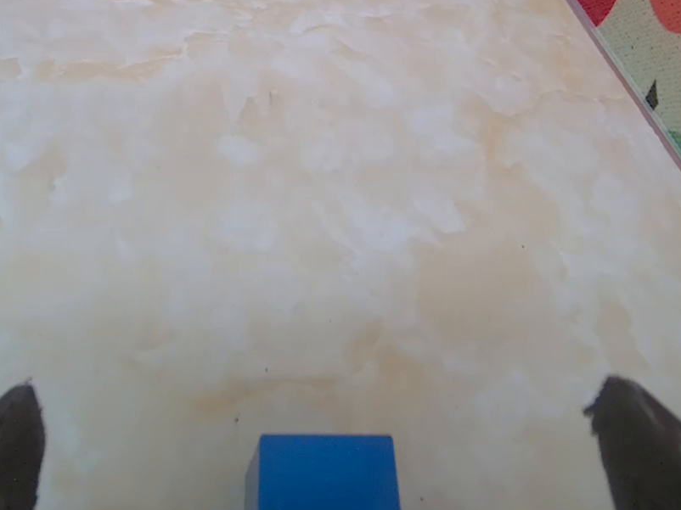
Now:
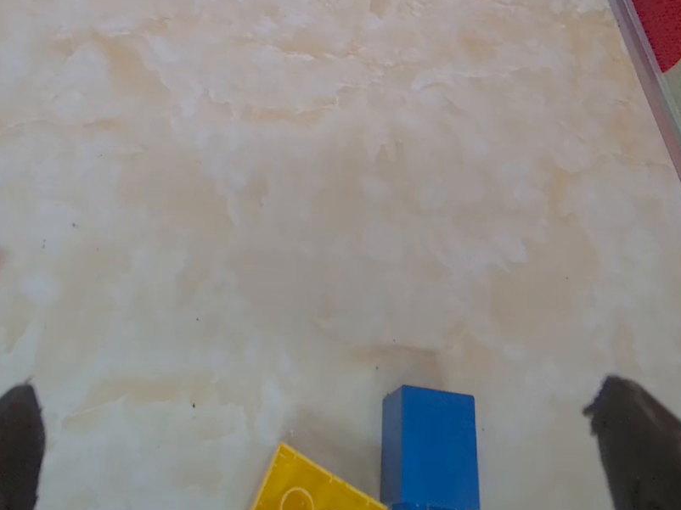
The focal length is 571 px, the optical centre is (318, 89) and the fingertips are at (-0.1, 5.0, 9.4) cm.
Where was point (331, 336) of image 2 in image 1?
[157, 376]
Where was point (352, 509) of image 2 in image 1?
out of view
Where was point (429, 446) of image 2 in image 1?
out of view
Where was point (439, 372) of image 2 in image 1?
[341, 411]
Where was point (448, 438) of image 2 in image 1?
out of view
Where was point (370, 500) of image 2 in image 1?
out of view
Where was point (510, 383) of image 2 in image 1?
[458, 410]
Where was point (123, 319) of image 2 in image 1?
out of view
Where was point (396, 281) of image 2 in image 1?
[270, 276]
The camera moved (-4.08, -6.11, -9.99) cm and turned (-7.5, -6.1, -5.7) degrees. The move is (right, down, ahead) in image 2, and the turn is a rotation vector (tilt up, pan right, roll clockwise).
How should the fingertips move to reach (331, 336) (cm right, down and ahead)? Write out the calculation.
Same point in image 1: (157, 376)
Lens distortion: small
Without the rotation = (157, 376) rotated by (7.5, 6.1, 5.7) degrees = (206, 269)
Shift in x = 206 − 331 = -125 px
Pixels from centre = 206 − 318 = -112 px
Depth = (focal length × move right − pixels from centre × move ahead) / shift = (571 × (-4.08) − (-112) × (-9.99)) / (-125) = (-2329.68 − 1118.88) / (-125) = -3448.56 / (-125) = 27.6 cm
Right of the camera ≈ 0.6 cm
Down from the camera ≈ 11.2 cm
From the fingertips = (right, down, depth) − fingertips = (0.6, 11.2, 27.6) − (-0.1, 5.0, 9.4) = (0.7, 6.2, 18.2) cm
Between the fingers? no
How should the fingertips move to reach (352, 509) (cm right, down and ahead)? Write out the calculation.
Same point in image 1: out of view, so can't triangulate
Depth ≈ 22.3 cm
Right of the camera ≈ 1.3 cm
Down from the camera ≈ 15.4 cm
From the fingertips = (right, down, depth) − fingertips = (1.3, 15.4, 22.3) − (-0.1, 5.0, 9.4) = (1.4, 10.4, 12.9) cm
Between the fingers? no
